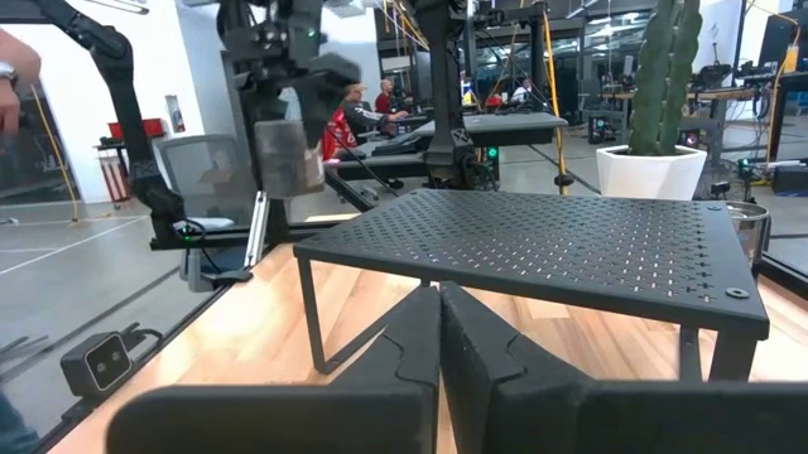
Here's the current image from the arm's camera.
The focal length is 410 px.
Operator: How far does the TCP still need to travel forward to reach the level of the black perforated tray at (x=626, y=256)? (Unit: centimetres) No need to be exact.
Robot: About 15 cm.
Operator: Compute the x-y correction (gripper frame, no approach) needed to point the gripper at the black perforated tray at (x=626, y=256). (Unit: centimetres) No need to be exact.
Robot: Right 14 cm / down 6 cm.
